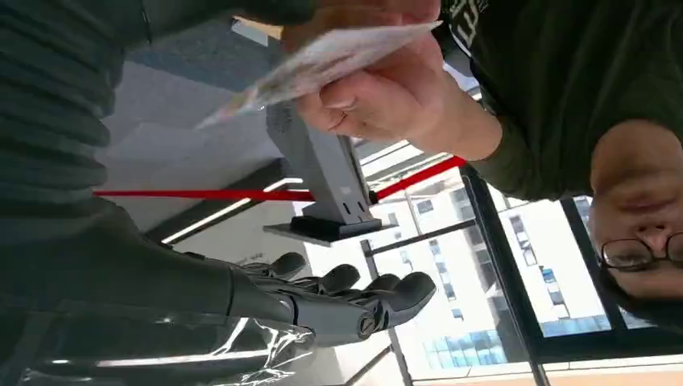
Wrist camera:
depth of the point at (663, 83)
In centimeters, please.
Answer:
54.5 cm
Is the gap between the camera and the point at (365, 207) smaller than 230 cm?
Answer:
yep
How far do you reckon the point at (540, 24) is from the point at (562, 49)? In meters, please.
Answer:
0.060 m
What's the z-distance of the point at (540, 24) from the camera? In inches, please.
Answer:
24.5 in
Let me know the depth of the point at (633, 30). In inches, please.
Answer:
21.9 in
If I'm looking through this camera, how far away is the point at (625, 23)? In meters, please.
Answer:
0.557 m
